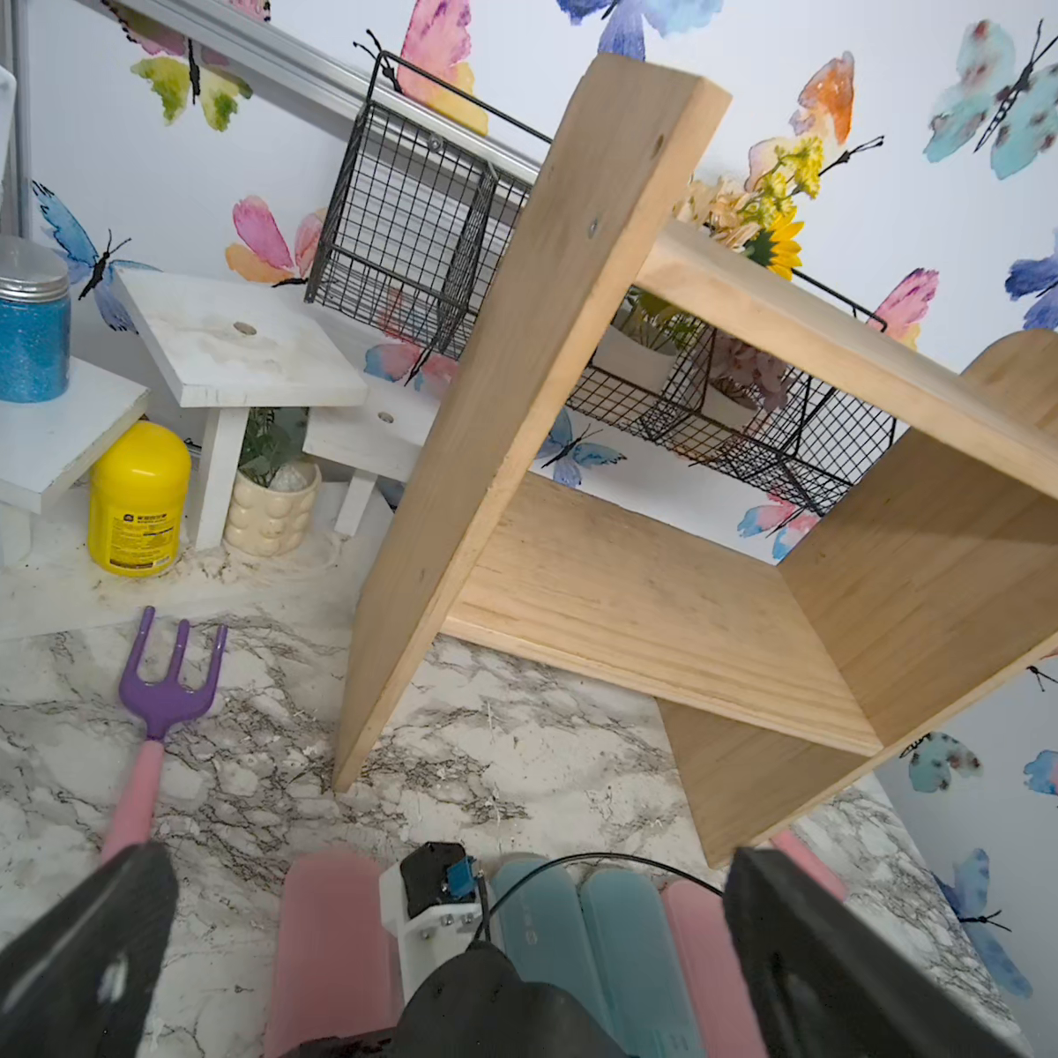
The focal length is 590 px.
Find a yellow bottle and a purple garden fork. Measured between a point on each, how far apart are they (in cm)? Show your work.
Yellow bottle: at (137, 482), depth ≈ 46.4 cm
Purple garden fork: at (161, 703), depth ≈ 46.9 cm
Offset in the image plane ≈ 16.4 cm
Depth offset = 46.9 - 46.4 = 0.5 cm
Straight-line distance = sqrt(offset in the image plane^2 + depth offset^2) = sqrt(16.4^2 + 0.5^2) = 16.4 cm
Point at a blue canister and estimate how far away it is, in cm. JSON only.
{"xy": [14, 321], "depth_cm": 37.8}
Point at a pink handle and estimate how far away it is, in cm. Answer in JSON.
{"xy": [132, 817], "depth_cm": 39.3}
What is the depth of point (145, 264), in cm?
60.3
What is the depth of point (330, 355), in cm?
49.7
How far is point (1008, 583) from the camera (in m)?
0.415
